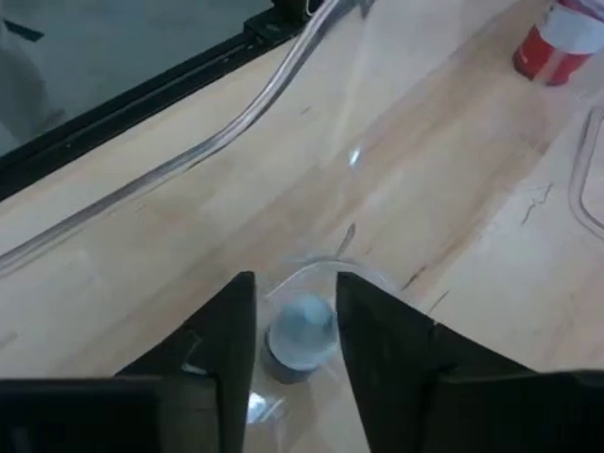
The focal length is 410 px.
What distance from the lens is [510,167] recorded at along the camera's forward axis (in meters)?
0.205

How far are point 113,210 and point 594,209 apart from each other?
0.702 ft

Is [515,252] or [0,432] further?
[515,252]

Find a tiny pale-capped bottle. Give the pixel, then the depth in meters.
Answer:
(302, 334), 0.125 meters

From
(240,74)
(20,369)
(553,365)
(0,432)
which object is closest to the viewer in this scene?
(0,432)

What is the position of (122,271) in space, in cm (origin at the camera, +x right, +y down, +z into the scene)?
(-6.7, 1.7, 14.8)

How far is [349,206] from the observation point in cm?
17.9

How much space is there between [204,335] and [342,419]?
8.5cm

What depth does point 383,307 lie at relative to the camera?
3.40 inches

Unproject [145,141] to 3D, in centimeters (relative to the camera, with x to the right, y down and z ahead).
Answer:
(-7.1, -3.9, 18.0)

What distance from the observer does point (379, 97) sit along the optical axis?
0.711 feet

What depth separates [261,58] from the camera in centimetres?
21.9

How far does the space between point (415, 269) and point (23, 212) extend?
0.159 m

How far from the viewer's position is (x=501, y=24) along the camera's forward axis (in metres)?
0.268

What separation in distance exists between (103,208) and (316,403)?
0.362 ft

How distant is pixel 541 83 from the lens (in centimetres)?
24.2

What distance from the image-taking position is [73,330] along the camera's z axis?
135 mm

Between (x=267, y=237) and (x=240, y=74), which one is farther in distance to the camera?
(x=240, y=74)
